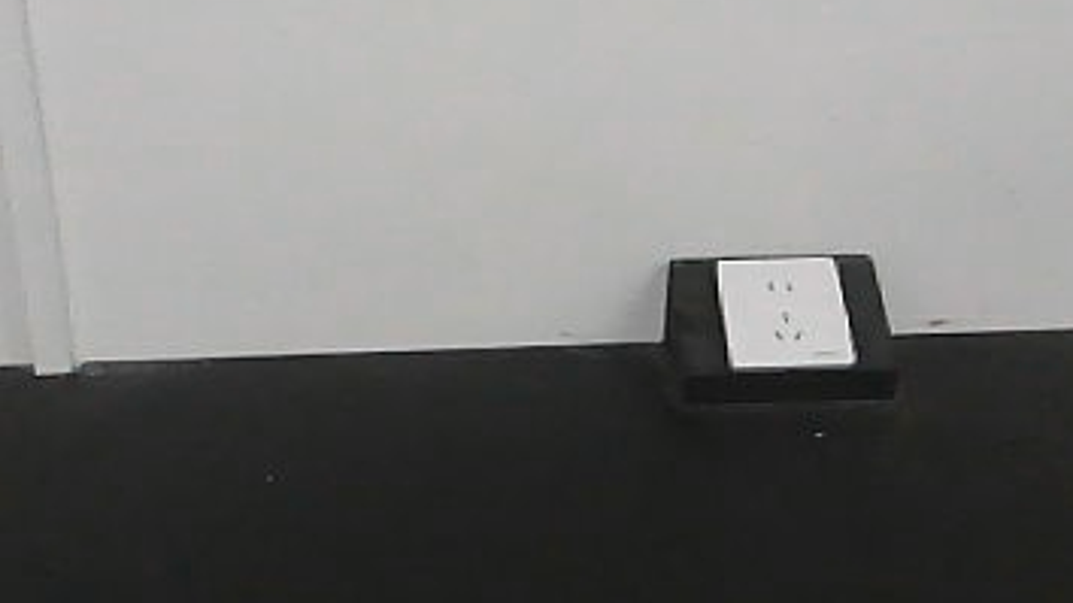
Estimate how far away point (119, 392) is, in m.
1.038
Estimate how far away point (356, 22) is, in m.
0.976
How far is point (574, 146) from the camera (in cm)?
102.7
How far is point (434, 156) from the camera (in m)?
1.018
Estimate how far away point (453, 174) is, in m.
1.026
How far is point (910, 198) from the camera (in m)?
1.053
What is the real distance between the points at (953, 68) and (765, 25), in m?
0.137
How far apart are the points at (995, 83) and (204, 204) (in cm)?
55.0
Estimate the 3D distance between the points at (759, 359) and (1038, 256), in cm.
24.3
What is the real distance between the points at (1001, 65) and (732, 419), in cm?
30.8
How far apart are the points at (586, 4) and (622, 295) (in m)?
0.217
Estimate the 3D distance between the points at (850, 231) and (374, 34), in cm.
36.2
